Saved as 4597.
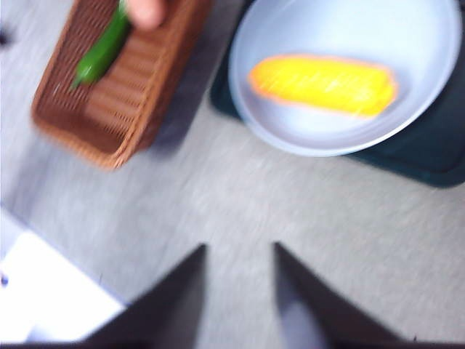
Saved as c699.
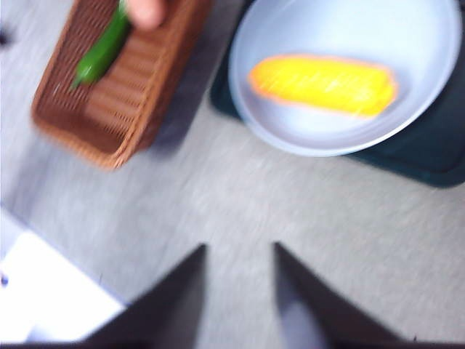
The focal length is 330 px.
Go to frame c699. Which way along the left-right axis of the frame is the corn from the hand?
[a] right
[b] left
[a] right
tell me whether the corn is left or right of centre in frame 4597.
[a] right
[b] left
[a] right
